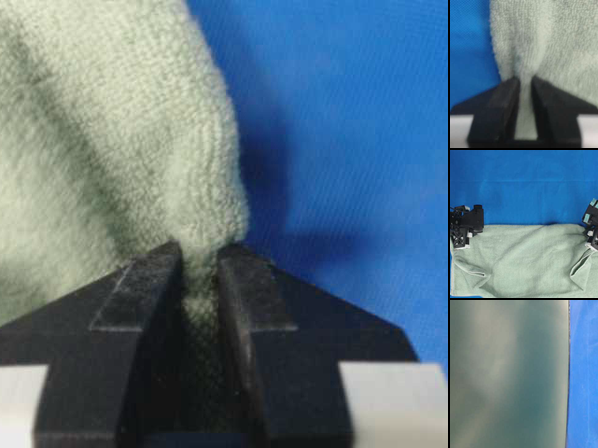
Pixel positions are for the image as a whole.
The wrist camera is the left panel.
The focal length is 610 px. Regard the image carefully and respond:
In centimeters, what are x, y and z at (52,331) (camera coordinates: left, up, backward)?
(2.5, -1.6, -8.8)

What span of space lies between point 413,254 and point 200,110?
5.8 centimetres

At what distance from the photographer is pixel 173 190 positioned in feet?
0.433

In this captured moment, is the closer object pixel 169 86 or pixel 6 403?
pixel 6 403

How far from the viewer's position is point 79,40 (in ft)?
0.436

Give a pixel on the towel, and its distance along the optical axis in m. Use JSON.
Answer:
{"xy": [53, 159], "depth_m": 0.136}

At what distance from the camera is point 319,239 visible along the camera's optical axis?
13.9 cm

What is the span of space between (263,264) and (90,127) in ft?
0.165

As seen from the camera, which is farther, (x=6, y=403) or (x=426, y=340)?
(x=426, y=340)

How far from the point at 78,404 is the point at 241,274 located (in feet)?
0.167

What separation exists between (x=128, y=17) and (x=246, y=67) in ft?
0.091

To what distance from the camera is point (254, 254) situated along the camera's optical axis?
12.9cm

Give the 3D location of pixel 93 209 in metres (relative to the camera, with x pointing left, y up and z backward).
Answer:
(0.030, 0.003, -0.139)

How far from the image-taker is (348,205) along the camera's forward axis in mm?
137

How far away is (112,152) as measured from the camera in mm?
137

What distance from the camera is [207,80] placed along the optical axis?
13.0 centimetres

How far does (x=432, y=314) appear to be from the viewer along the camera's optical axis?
0.140m
